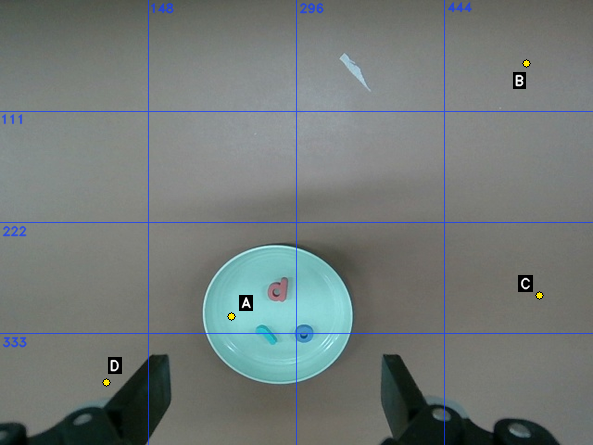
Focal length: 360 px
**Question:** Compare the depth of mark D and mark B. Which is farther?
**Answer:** Mark D.

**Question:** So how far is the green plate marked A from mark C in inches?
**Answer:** ~16.6 in.

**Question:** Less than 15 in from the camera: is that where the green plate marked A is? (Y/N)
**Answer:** N.

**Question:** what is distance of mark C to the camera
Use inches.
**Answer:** ~19.1 in.

